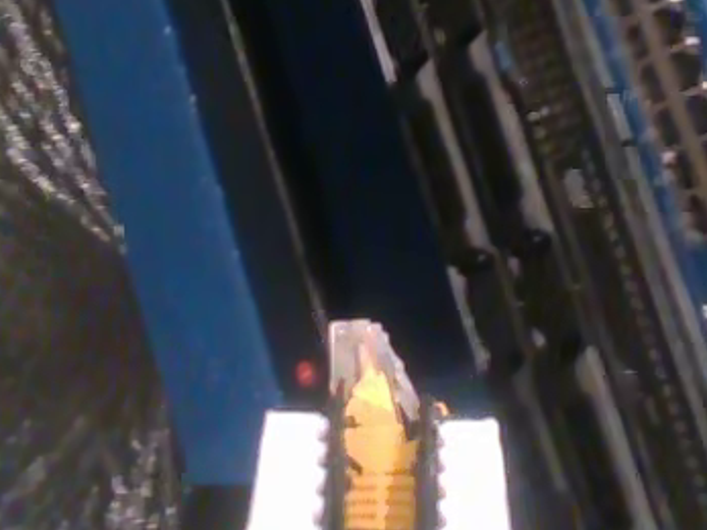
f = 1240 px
estimated depth of the point at <70, 341>	46.3 cm
the point at <595, 512> depth (from camera)	41.3 cm
dist the point at <595, 512> to the point at <3, 282>	22.2 cm
